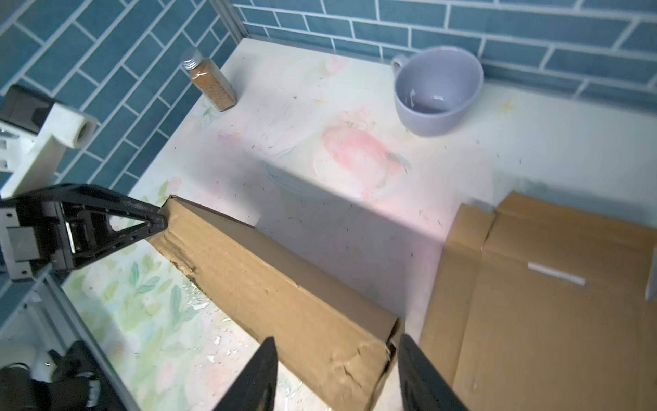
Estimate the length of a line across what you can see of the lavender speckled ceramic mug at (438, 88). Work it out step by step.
Real span ~ 12.4 cm
Edges: (435, 47), (443, 133)
Span in pixels = sqrt((443 - 435)**2 + (133 - 47)**2) = 86 px
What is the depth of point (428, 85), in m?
0.383
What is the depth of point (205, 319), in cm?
38.7
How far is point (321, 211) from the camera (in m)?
0.396
